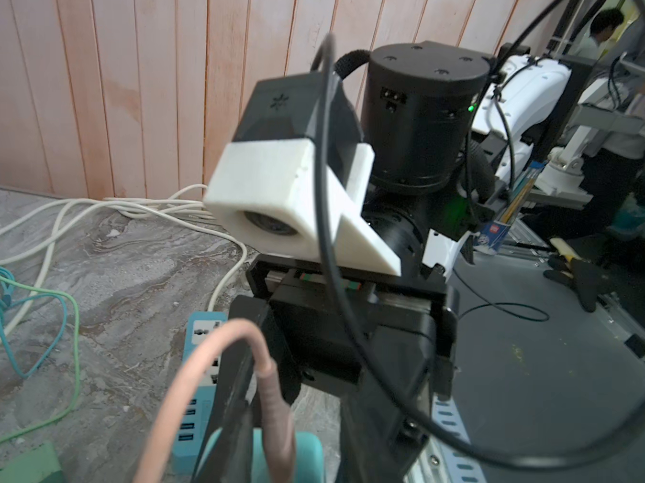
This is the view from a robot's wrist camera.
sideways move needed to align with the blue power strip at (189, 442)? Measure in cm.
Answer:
9.8 centimeters to the left
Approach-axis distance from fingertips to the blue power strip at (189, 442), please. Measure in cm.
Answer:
Around 11.4 centimeters
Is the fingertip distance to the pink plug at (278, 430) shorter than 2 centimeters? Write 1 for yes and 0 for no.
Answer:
1
